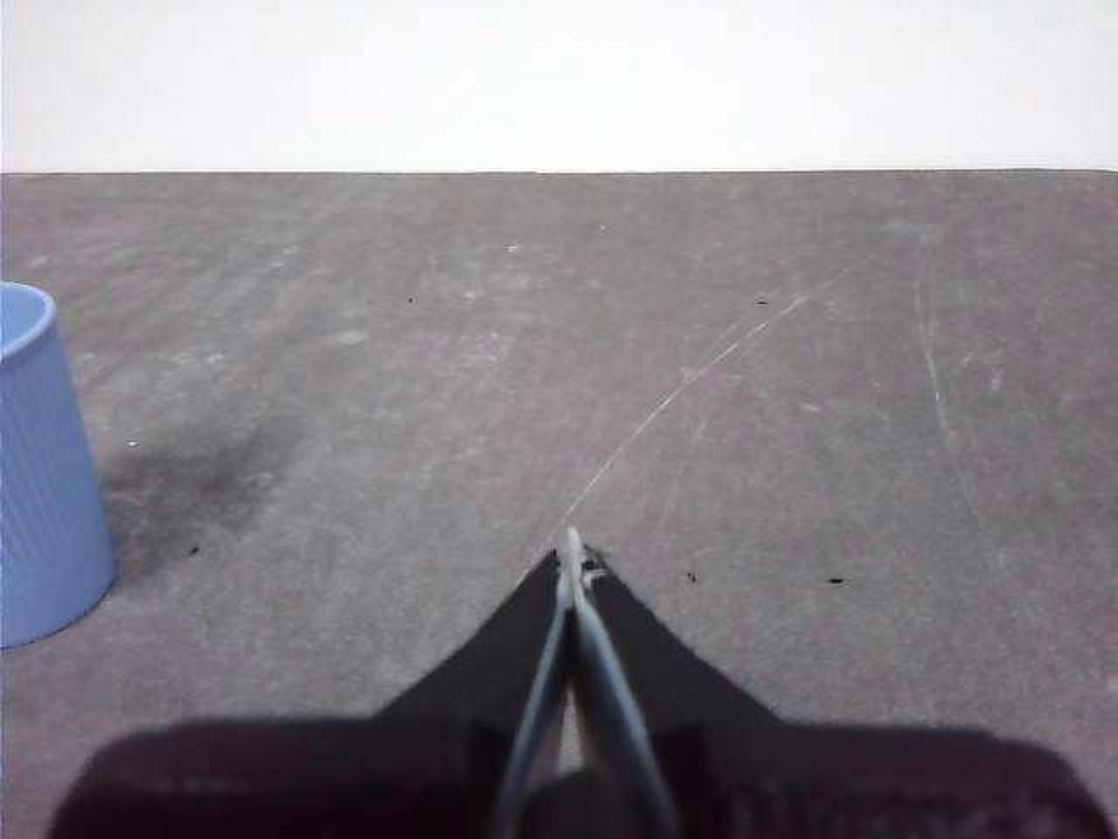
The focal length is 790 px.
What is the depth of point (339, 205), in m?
0.657
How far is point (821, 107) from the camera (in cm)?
67.3
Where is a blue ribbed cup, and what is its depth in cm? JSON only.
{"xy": [56, 554], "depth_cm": 27.0}
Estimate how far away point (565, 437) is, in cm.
37.1
